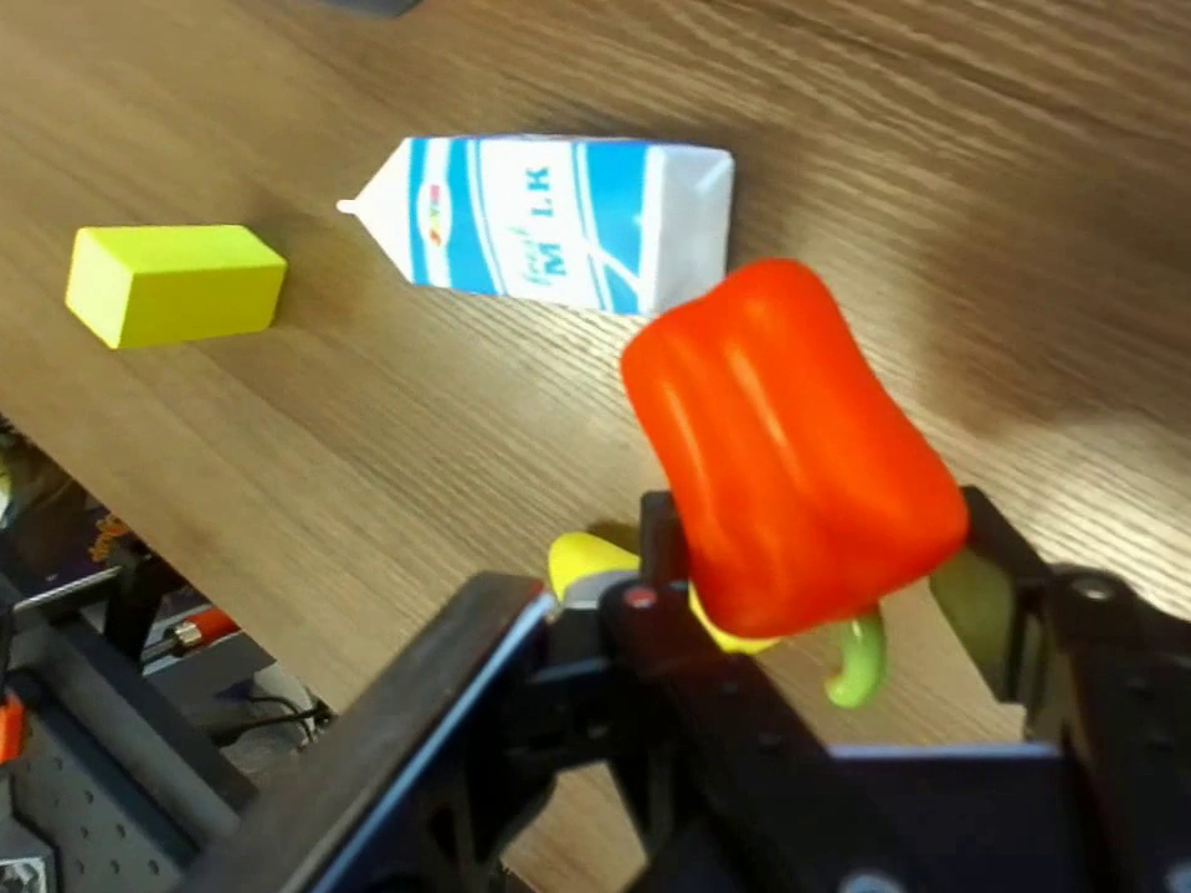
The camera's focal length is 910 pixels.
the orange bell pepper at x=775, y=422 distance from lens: 0.14 meters
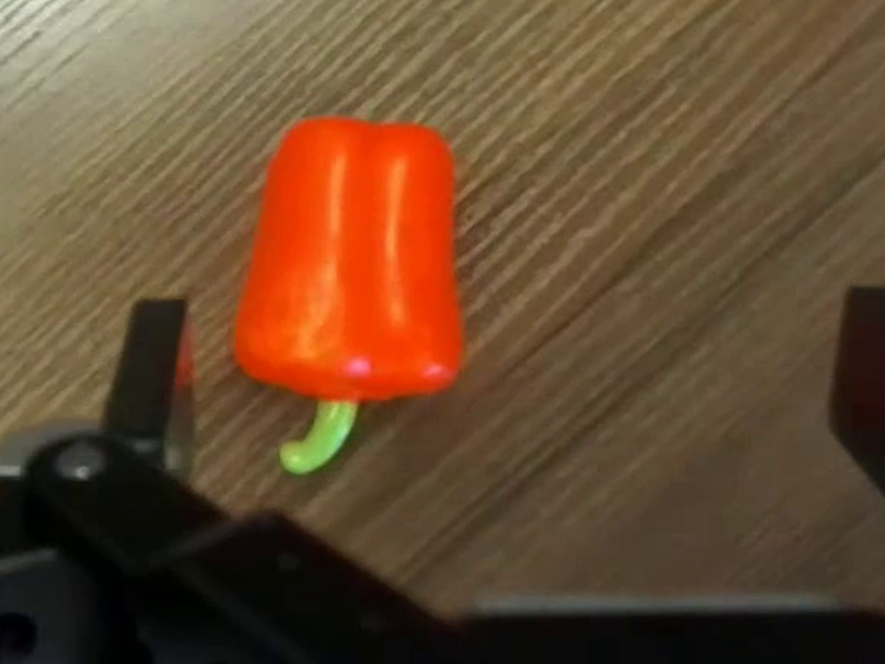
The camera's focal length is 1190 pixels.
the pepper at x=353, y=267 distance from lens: 0.24 meters
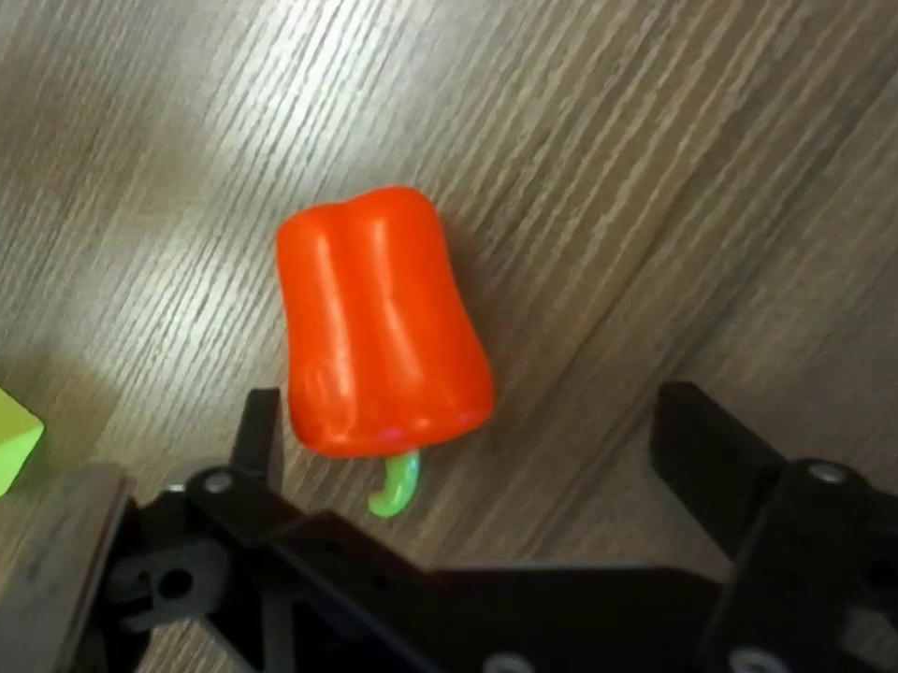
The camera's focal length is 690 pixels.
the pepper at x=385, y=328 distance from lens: 0.15 meters
